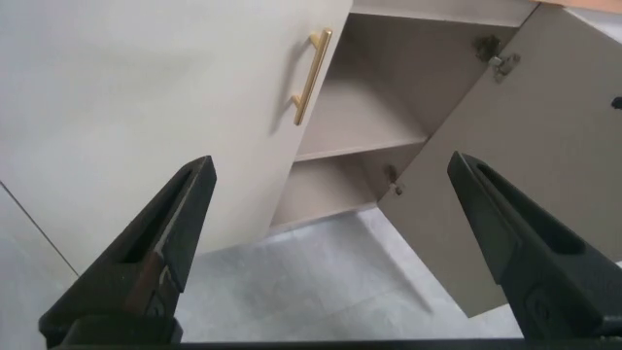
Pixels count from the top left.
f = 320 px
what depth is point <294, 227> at It's 92.5 cm away.
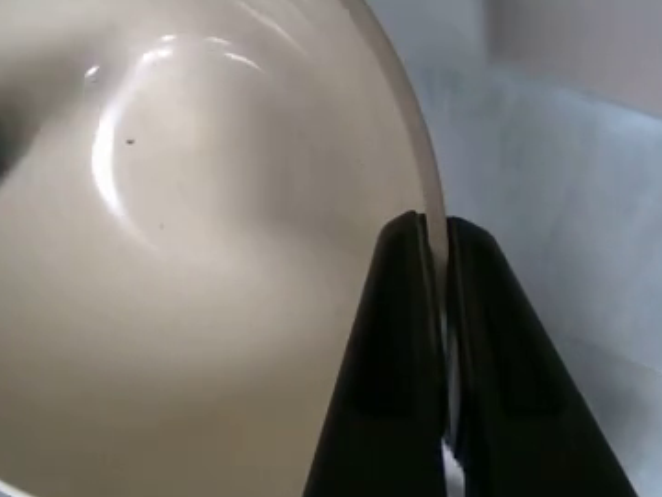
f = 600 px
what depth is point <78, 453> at It's 14.7 cm away.
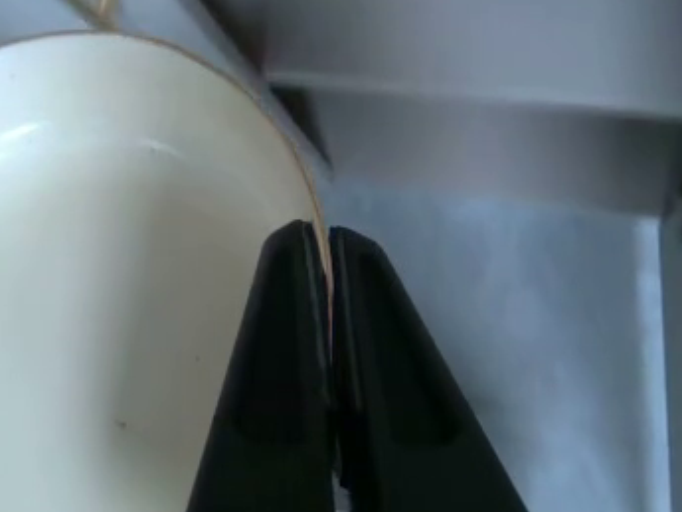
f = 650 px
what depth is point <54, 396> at It's 14.6 cm away.
